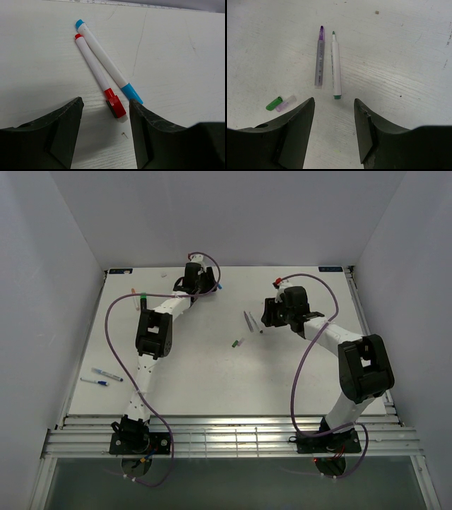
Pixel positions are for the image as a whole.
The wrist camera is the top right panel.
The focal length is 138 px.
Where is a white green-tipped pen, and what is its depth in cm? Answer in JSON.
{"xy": [336, 66], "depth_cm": 22.9}
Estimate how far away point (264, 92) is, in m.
0.26
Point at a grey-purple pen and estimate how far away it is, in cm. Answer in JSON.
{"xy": [319, 65], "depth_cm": 22.8}
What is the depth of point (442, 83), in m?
0.20
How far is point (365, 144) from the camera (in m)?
0.09
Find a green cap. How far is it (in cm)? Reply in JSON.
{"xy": [273, 104], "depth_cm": 24.6}
